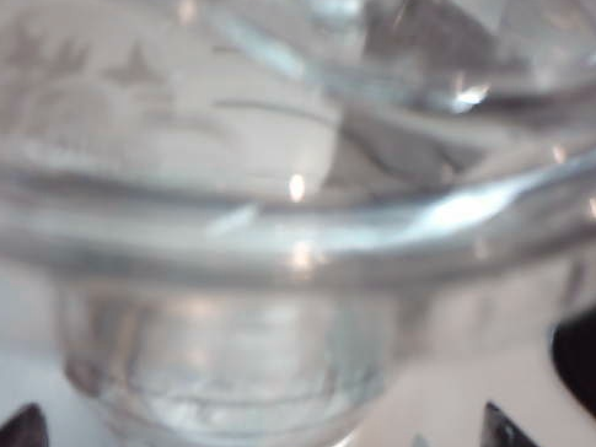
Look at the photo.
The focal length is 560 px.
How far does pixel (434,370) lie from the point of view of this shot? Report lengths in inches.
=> About 5.9 inches.
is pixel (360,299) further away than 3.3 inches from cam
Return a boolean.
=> True
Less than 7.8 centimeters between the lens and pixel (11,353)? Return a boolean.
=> False
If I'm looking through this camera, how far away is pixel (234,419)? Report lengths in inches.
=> About 5.3 inches.
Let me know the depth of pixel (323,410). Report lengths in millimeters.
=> About 138 millimeters.
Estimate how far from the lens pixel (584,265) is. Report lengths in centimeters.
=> About 18.0 centimeters.
